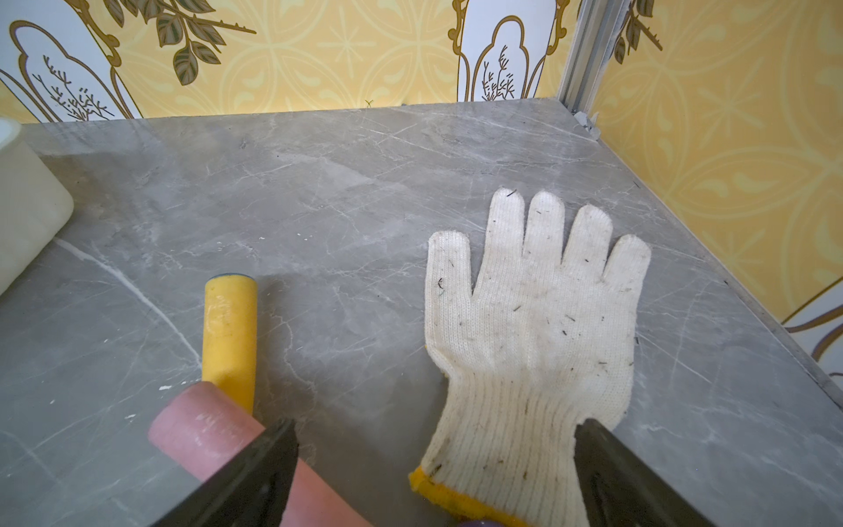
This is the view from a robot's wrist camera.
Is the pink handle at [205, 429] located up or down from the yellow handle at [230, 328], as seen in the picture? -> Down.
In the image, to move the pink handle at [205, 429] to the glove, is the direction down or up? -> Up.
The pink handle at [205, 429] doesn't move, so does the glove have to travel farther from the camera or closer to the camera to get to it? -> Closer.
